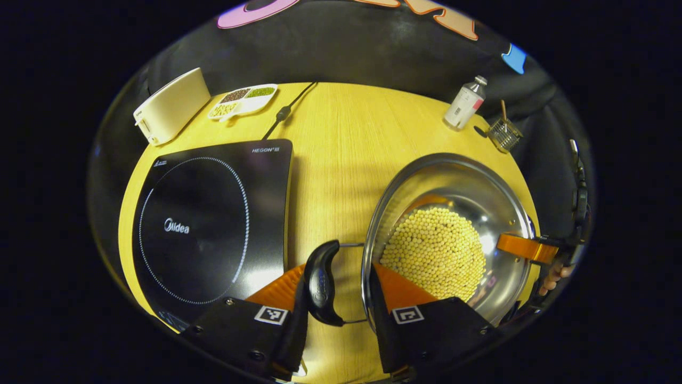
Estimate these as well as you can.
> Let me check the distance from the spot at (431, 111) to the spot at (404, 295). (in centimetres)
45.7 centimetres
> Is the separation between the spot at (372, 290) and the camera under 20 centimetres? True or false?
true
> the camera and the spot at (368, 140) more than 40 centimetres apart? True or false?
false
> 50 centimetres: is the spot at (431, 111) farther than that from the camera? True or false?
false
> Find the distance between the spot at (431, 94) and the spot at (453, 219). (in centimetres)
44.5 centimetres
